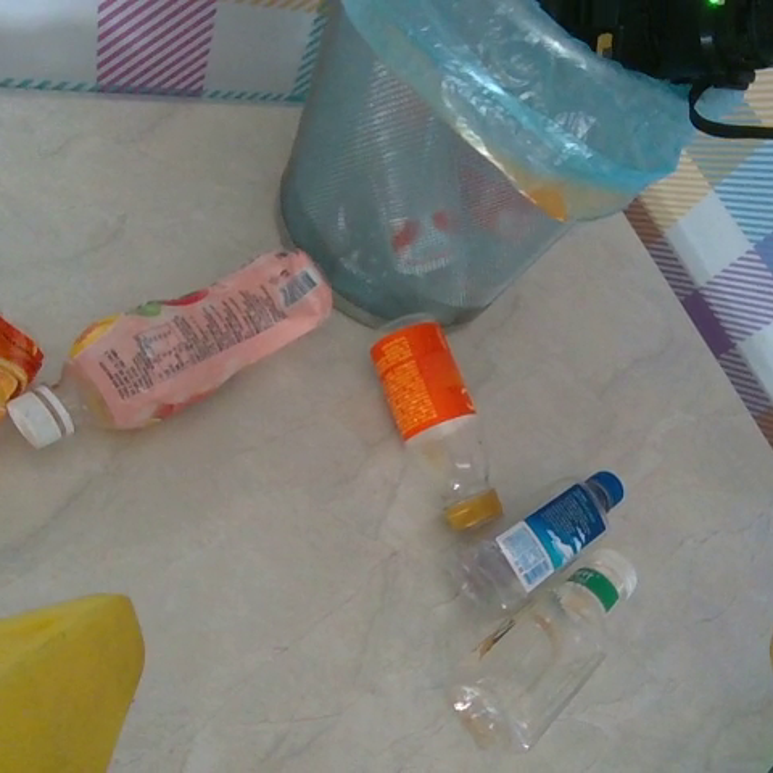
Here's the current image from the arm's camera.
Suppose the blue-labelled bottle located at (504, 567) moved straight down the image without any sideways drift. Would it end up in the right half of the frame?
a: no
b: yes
b
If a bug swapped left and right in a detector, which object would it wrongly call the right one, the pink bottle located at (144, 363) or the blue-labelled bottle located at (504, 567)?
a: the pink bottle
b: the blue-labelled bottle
a
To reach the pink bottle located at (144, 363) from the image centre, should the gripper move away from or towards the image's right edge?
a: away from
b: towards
a
